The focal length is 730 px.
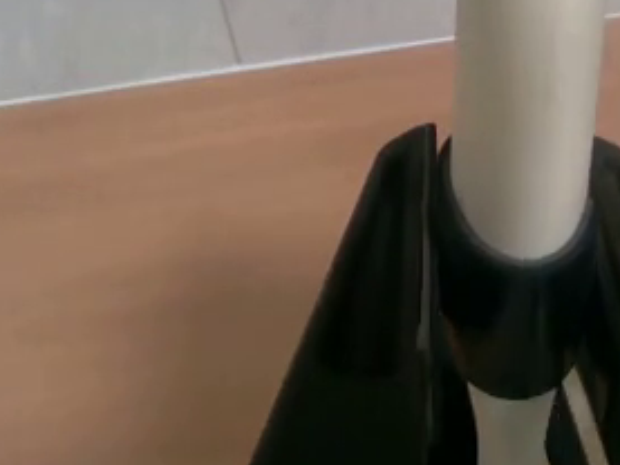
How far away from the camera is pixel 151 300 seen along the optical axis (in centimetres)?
48.4

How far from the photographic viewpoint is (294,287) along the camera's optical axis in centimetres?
47.6

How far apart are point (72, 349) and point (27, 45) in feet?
1.018

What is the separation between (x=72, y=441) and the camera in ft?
1.397

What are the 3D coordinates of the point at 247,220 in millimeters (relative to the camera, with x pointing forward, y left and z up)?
(521, 41, 9)

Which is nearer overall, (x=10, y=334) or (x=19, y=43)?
(x=10, y=334)

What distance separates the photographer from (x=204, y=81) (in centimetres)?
63.9

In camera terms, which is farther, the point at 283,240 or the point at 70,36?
the point at 70,36

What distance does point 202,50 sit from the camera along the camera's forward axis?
0.666 m

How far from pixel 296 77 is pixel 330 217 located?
173mm

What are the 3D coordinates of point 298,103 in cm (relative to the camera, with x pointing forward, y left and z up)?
(60.3, 0.7, 10.6)

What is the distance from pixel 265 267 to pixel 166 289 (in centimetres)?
6.3

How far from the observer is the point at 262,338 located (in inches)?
17.84

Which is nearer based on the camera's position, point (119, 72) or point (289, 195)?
point (289, 195)

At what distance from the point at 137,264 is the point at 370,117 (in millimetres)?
209

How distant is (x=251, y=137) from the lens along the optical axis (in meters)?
0.581

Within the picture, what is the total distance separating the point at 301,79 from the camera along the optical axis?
2.057 feet

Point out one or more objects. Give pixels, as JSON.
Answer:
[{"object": "cream utensil handle", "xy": [531, 3]}]
